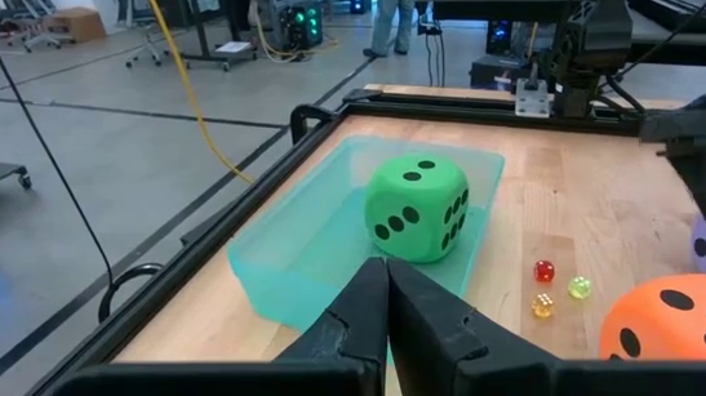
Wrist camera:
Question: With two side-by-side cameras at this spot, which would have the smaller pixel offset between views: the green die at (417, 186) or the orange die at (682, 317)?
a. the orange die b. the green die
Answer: b

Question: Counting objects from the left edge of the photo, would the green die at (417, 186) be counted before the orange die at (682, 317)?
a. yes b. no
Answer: a

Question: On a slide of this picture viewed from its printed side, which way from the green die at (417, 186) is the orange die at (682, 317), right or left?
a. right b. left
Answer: a

